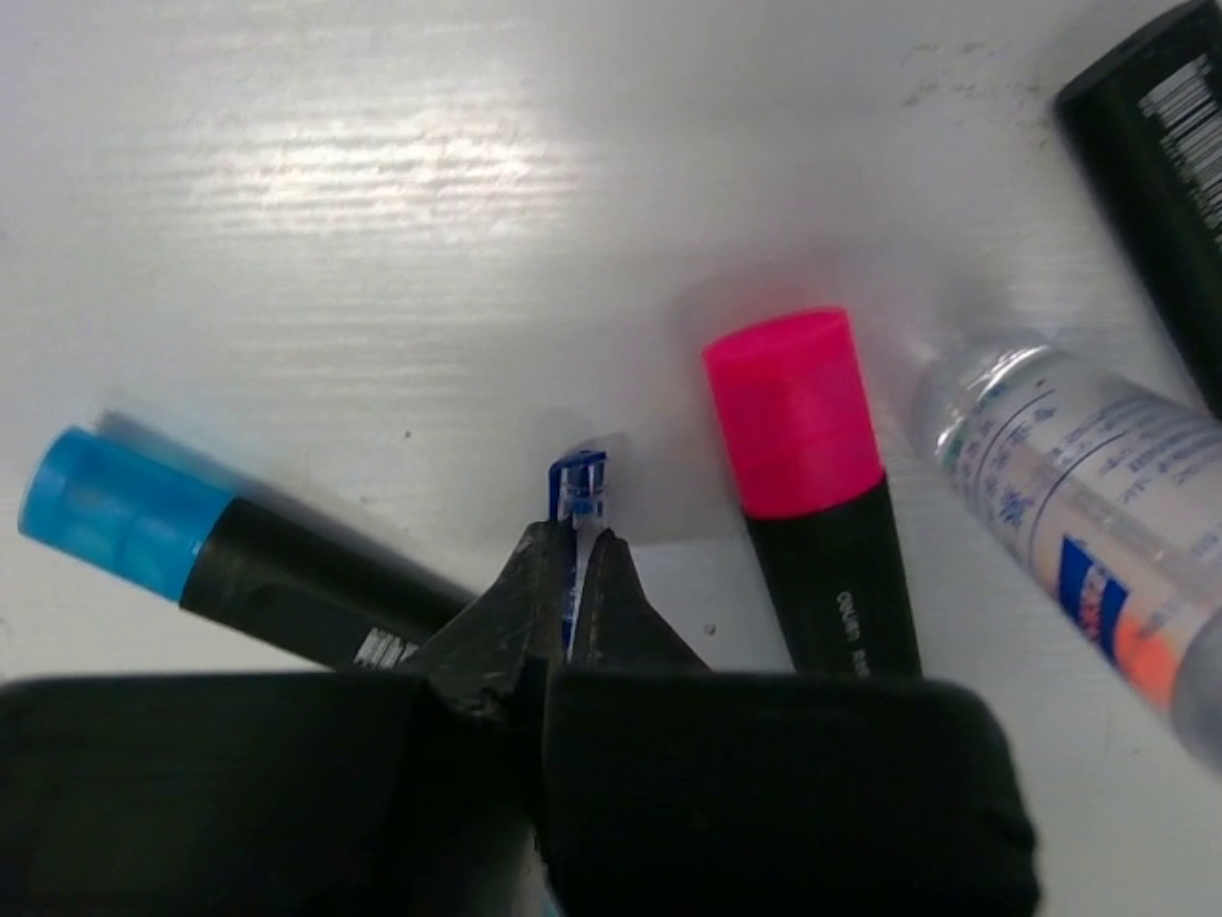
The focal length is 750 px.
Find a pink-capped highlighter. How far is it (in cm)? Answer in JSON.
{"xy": [787, 386], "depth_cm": 12.6}
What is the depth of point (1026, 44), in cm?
11.8
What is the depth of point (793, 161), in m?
0.126
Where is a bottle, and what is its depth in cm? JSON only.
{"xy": [1093, 476], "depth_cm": 9.4}
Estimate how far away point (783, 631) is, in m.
0.154
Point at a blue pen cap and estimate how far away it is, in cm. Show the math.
Location: (111, 507)
Endpoints: (35, 472), (201, 546)
Size in pixels = sqrt((201 - 35)**2 + (546 - 472)**2) = 182 px
Real size ~ 3.2 cm
Distance = focal length * real size / size in pixels = 750 * 3.2 / 182 = 13.2 cm
